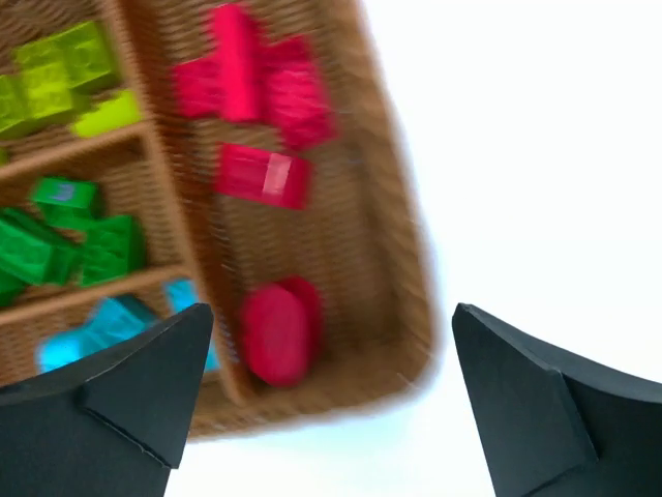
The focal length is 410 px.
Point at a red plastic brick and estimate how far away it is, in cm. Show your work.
Position in the image: (272, 178)
Edge pixels: (219, 167), (306, 185)
Apparent size = sqrt((306 - 219)**2 + (185 - 167)**2) = 89 px
Real size ~ 5.4 cm
Depth = focal length * real size / apparent size = 410 * 5.4 / 89 = 24.9 cm
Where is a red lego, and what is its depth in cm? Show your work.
Position in the image: (235, 31)
Edge pixels: (219, 64), (258, 60)
Apparent size = sqrt((258 - 219)**2 + (64 - 60)**2) = 39 px
Real size ~ 2.2 cm
Depth = focal length * real size / apparent size = 410 * 2.2 / 39 = 23.1 cm
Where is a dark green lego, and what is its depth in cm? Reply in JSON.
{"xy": [114, 251], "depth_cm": 26.8}
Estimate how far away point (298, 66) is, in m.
0.231
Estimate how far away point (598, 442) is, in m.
0.068
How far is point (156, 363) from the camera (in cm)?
10.3
